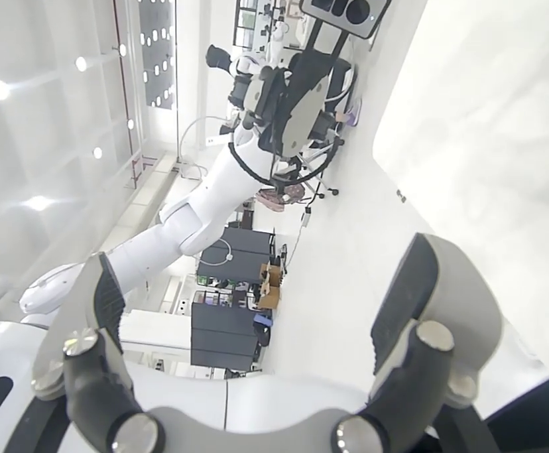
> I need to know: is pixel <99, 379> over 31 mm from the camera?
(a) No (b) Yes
(b) Yes
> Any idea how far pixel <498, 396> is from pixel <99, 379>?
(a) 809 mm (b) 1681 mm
(a) 809 mm
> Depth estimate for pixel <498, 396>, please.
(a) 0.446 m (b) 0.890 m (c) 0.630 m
(c) 0.630 m
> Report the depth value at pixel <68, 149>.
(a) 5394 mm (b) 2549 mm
(a) 5394 mm
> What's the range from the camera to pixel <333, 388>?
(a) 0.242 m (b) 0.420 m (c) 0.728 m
(b) 0.420 m
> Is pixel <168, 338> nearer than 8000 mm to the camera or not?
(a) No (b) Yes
(b) Yes
